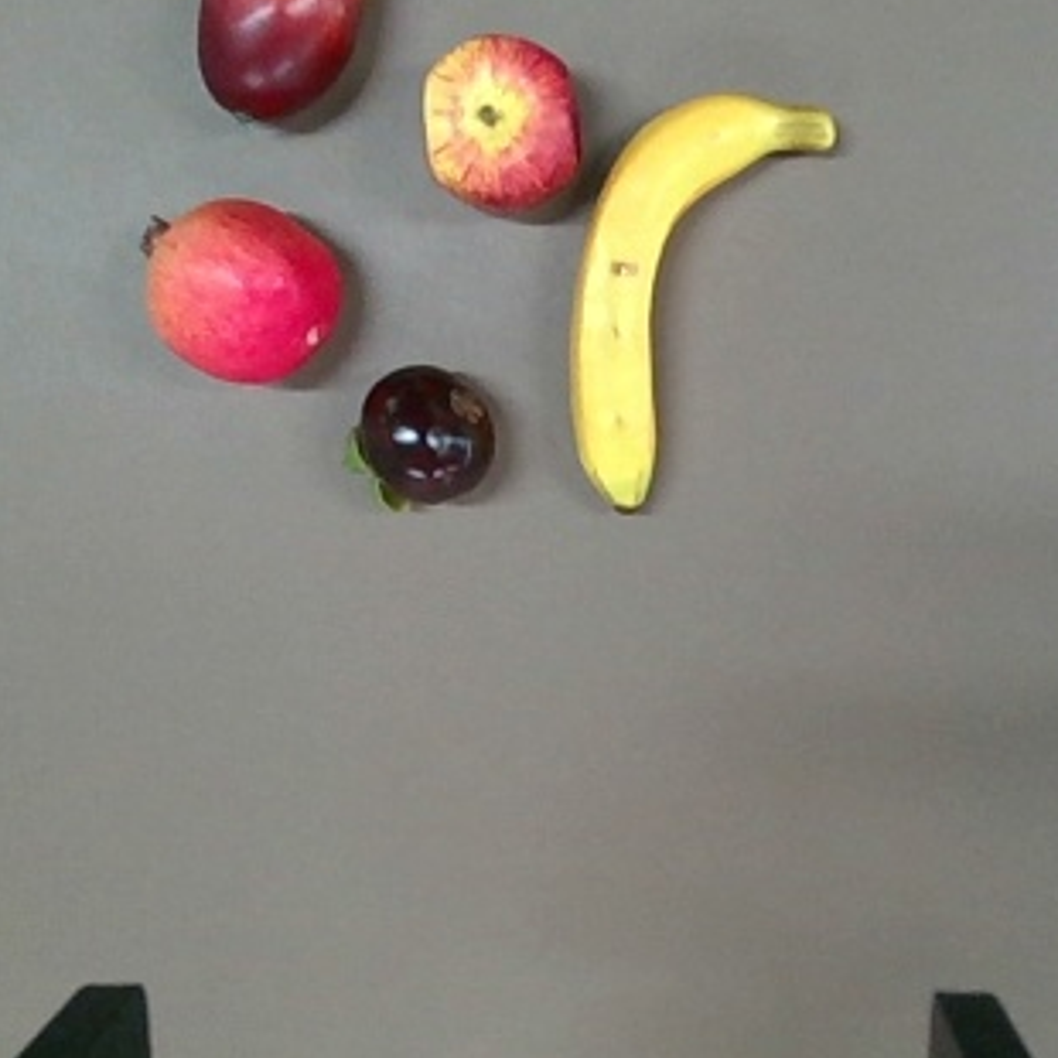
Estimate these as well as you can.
Q1. A bar sliding in from the right side of the image would reach which one last, the apple @ (499,117) or the banana @ (697,145)?
A. the banana
B. the apple
A1. B

Q2. Suppose the image is rotated so its left edge becomes the top edge. Would the apple @ (499,117) be below or above the banana @ (697,145)?
A. below
B. above
A2. B

